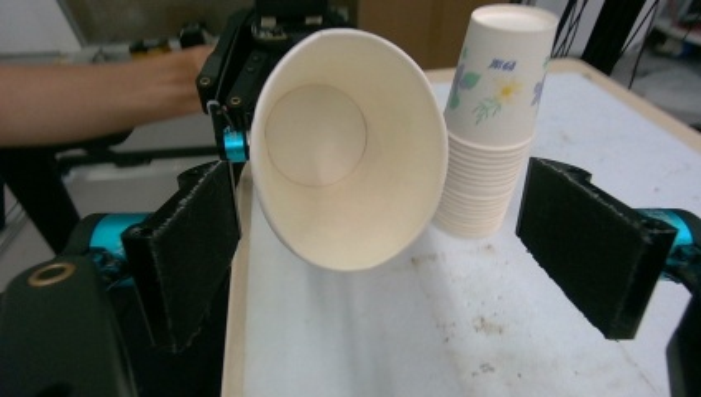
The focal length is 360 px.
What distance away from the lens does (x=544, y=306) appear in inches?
10.70

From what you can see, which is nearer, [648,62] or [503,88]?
[503,88]

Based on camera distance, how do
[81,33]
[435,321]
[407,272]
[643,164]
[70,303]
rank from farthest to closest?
[81,33], [643,164], [407,272], [435,321], [70,303]

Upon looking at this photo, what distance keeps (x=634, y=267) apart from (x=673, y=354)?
15 millimetres

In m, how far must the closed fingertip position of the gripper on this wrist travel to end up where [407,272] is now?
0.200

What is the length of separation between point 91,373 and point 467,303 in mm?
268

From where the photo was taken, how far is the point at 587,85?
538 millimetres

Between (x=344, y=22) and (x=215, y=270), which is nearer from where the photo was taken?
(x=215, y=270)

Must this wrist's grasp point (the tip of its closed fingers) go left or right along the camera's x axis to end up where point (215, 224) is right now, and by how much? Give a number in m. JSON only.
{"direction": "left", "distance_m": 0.043}

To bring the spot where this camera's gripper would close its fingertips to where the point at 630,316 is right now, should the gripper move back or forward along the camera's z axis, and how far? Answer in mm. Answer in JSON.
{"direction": "back", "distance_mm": 42}

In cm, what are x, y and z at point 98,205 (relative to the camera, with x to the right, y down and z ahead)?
(-87.6, 2.8, 124.3)

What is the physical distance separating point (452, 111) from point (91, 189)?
4.779 ft

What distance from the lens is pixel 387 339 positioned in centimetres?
25.7

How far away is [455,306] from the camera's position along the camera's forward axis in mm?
275

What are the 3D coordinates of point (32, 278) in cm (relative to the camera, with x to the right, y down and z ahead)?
(-5.4, 1.4, 6.1)

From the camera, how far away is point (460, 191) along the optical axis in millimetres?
293

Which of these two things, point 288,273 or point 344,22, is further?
point 288,273

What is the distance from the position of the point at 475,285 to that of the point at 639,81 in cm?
245.4

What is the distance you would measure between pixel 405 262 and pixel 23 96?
38.5 cm

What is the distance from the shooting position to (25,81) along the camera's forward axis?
0.336 m

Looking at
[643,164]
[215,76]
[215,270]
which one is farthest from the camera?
[643,164]

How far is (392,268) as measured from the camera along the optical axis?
11.93 inches

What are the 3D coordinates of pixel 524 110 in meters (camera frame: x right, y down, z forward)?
(0.120, -0.060, 0.245)

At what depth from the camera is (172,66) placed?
0.333m

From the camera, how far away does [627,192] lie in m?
0.362

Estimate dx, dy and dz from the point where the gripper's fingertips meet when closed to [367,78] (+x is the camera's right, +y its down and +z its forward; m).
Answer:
(-0.002, -0.050, 0.020)

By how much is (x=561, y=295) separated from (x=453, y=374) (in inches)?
4.41
